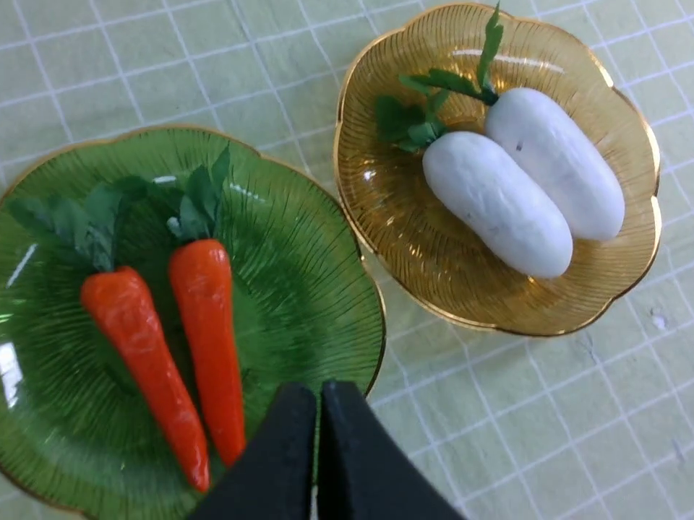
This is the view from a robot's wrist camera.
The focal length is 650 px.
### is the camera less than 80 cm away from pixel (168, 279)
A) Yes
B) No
A

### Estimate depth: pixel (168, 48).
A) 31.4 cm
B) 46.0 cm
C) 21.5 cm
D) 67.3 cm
B

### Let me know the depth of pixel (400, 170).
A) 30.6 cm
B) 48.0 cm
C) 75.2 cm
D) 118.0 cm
B

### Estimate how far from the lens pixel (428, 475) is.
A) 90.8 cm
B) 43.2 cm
B

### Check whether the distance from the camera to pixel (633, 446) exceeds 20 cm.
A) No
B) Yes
B

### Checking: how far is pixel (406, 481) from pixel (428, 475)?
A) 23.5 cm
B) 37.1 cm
B

